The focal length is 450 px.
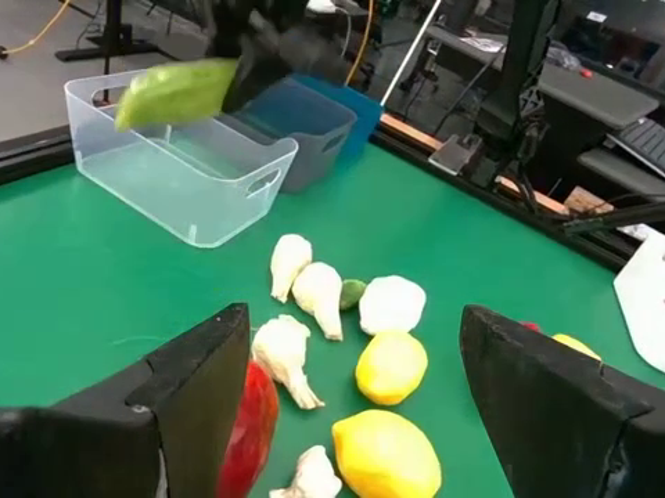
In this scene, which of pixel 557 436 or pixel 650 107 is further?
pixel 650 107

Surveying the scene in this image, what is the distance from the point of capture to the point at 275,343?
0.309 m

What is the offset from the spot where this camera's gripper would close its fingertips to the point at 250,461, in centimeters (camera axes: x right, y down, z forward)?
(-4.4, 8.5, 10.7)

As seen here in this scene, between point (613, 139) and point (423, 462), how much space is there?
0.942m

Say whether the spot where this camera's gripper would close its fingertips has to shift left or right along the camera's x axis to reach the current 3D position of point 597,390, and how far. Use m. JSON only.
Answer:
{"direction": "right", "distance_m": 0.035}

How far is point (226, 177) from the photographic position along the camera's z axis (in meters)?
0.515

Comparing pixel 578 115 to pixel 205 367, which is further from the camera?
pixel 578 115

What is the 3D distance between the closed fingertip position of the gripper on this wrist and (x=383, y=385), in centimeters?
22.6

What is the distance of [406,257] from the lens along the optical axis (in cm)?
51.9

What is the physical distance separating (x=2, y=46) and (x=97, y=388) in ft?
10.548

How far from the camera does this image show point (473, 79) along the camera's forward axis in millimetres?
1009

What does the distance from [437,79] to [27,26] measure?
2.905 metres

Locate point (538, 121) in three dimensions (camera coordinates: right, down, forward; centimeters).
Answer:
(29.0, -18.1, 65.2)

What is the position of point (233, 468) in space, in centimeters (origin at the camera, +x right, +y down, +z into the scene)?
(-4.8, 10.5, 21.0)

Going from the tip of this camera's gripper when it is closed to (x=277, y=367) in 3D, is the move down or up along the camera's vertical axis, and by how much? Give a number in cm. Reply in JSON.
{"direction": "down", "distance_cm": 6.2}

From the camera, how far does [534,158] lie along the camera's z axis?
988 millimetres

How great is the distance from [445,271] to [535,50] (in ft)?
0.993

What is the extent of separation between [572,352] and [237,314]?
0.220ft

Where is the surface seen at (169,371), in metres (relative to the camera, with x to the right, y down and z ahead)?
(-0.027, 0.020, 0.071)

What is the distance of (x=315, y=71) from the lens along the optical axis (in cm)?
31.6

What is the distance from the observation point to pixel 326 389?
0.336 metres

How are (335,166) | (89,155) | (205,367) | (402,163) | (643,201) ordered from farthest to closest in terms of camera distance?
(643,201) → (402,163) → (335,166) → (89,155) → (205,367)

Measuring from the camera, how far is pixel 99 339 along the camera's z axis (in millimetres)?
300

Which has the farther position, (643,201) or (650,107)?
(650,107)

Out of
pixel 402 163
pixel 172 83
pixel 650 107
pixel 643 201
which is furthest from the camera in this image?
pixel 650 107

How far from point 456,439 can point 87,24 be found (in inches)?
147.29

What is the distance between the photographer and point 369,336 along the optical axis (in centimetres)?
39.6
